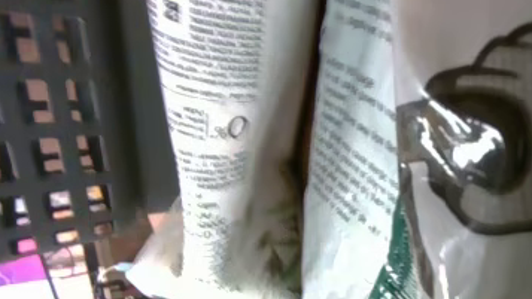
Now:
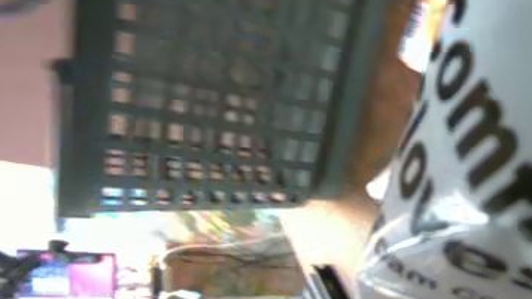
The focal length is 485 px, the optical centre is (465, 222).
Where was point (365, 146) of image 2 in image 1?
hidden
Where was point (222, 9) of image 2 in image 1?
out of view
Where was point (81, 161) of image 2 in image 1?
out of view
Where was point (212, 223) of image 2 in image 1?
hidden
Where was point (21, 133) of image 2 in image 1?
out of view
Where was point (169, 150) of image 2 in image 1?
out of view
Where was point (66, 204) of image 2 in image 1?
out of view
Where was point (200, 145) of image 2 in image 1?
out of view
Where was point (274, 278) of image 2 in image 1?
hidden
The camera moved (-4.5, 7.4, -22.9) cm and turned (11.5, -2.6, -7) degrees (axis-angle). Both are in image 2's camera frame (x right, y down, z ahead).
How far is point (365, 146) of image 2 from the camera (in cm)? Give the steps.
Same point in image 1: hidden, so can't triangulate
Depth ≈ 56.8 cm
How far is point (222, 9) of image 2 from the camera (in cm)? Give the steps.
Same point in image 1: out of view, so can't triangulate
Depth ≈ 44.8 cm
